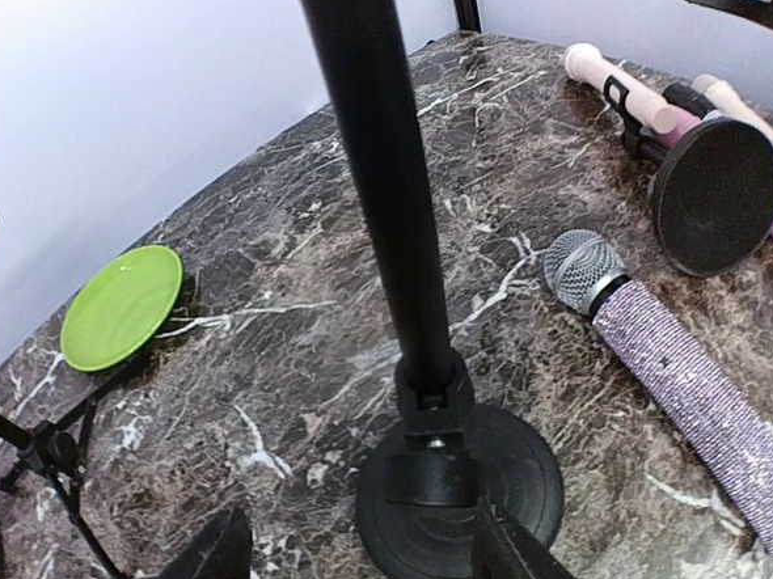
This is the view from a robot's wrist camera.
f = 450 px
Query: Where, left or right, would the microphone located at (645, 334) be in a top-bottom flipped copy of the picture? Answer in JSON.
Result: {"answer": "right"}
Query: In a horizontally flipped print of this photo, which half, right or left, should you tell a friend to check for the green plate located at (123, 305)? Answer in JSON.
Result: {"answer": "right"}
Query: Would the green plate located at (123, 305) mostly fit inside a crop of the image's right half? Answer in JSON.
Result: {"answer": "no"}
